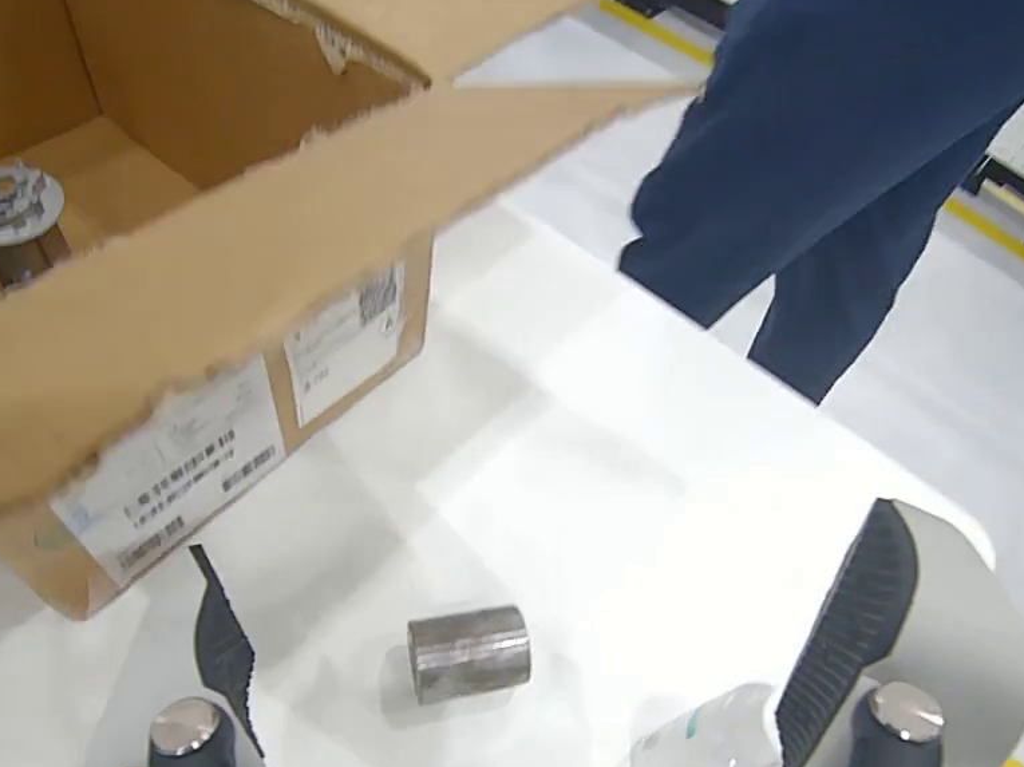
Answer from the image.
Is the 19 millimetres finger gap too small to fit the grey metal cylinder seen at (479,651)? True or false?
True
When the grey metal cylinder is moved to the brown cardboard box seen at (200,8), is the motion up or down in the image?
Up
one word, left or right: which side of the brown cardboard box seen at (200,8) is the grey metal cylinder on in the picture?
Right
